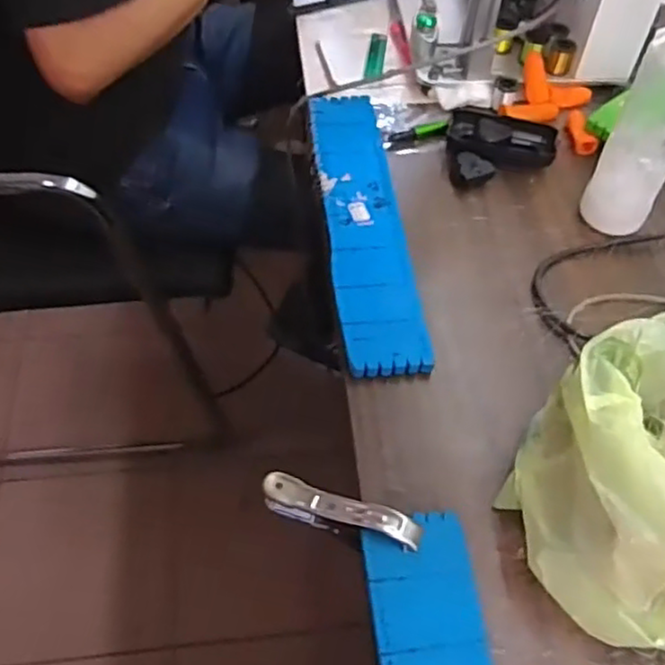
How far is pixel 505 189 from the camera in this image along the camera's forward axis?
2.253 ft

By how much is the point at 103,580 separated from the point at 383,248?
80.2 centimetres

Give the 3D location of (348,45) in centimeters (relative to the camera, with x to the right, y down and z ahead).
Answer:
(1.9, -33.8, 82.9)

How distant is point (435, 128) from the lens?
0.731m

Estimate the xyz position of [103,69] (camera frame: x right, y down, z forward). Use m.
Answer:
(-0.224, -0.258, 0.696)

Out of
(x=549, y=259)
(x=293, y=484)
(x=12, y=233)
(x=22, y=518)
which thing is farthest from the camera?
(x=22, y=518)

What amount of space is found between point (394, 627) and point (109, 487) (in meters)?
0.873

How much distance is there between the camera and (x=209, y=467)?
1.259 meters

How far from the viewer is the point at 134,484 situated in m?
1.202

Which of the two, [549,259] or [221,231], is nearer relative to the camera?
[549,259]

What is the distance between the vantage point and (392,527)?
463 mm

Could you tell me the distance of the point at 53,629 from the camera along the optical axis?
1.073 meters

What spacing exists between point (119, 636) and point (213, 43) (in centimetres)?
91.6

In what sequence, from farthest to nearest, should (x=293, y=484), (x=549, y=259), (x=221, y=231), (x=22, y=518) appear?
(x=22, y=518)
(x=221, y=231)
(x=549, y=259)
(x=293, y=484)

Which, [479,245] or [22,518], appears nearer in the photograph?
[479,245]

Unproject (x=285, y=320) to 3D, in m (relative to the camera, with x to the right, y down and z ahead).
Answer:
(-0.088, -0.022, 1.296)

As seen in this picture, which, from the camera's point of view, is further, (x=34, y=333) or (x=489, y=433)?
(x=34, y=333)

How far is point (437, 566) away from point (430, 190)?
0.381 meters

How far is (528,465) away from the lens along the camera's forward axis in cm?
47.6

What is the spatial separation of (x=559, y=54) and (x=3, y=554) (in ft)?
3.517

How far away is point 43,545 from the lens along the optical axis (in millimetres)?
1129

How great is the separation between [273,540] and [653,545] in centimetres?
96.4

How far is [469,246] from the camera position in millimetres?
645
